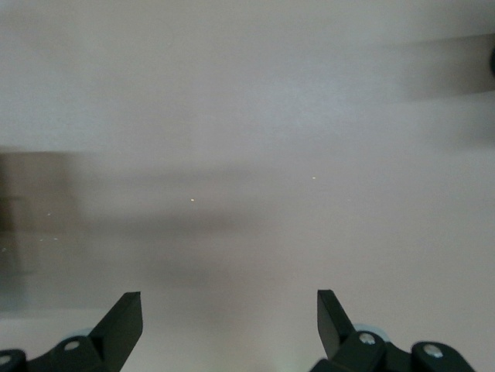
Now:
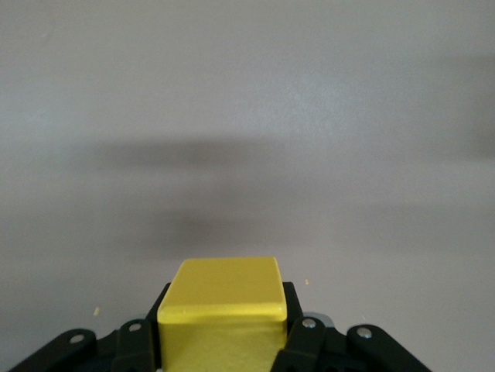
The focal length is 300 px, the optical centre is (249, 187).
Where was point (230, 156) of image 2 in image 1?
[272, 104]
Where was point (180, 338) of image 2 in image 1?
moved
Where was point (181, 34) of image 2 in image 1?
[245, 38]
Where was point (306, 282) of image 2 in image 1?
[317, 177]
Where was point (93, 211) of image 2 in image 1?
[195, 139]
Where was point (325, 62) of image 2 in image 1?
[323, 49]
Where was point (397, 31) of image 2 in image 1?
[362, 30]
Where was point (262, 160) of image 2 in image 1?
[290, 106]
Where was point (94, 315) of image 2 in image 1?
[194, 202]
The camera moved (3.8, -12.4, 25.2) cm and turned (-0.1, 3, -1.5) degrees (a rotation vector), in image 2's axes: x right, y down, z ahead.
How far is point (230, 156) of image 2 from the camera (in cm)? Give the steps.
Same point in image 1: (272, 104)
Lens distortion: small
Corrected for the turn = (272, 104) rotated by (0.1, -3, 1.5) degrees = (258, 104)
Parallax in y = 104 - 156 = -52 px
Pixels from centre = 104 - 187 = -83 px
Depth = (focal length · move down - pixels from centre · move ahead) / parallax = (300 · (-12.4) - (-83) · 25.2) / (-52) = (-3720 - (-2091.6)) / (-52) = -1628.4 / (-52) = 31.3 cm
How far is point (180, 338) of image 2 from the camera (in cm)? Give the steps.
Same point in image 1: it moved, so can't triangulate
Depth ≈ 11.4 cm
